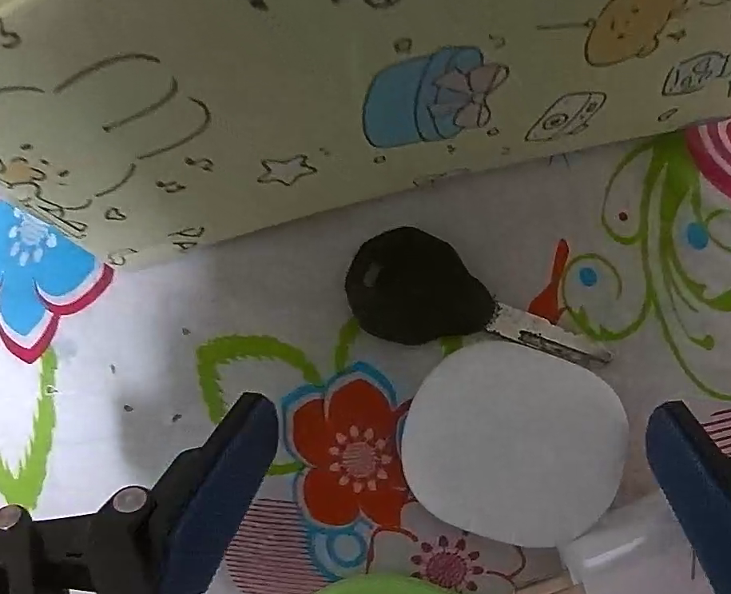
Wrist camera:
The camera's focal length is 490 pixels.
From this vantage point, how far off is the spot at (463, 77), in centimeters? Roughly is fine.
Its depth is about 8 centimeters.
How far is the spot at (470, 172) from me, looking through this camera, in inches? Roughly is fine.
Its depth is about 5 inches.
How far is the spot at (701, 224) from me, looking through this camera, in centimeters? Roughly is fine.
Close to 13 centimeters.
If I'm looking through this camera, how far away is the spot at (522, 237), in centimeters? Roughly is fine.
The camera is 13 centimeters from the spot at (522, 237).
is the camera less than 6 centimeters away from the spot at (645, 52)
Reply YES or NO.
NO
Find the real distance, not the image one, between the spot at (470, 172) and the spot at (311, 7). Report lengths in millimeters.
I get 87 millimeters.
